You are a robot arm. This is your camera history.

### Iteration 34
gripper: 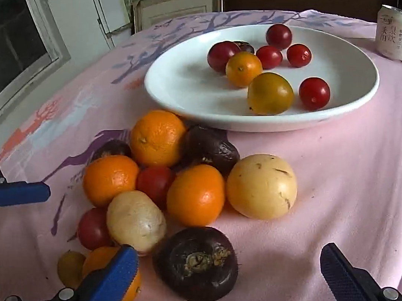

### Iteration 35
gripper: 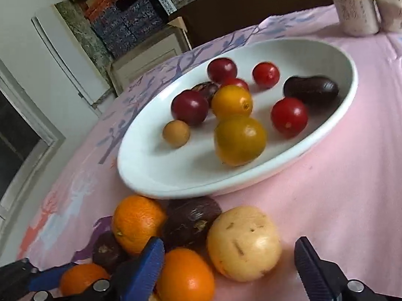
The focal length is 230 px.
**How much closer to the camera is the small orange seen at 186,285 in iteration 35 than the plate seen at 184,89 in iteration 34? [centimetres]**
12.8

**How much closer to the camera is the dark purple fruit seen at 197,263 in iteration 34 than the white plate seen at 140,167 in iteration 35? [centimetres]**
11.0

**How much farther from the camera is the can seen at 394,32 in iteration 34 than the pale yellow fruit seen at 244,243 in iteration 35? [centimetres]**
11.8

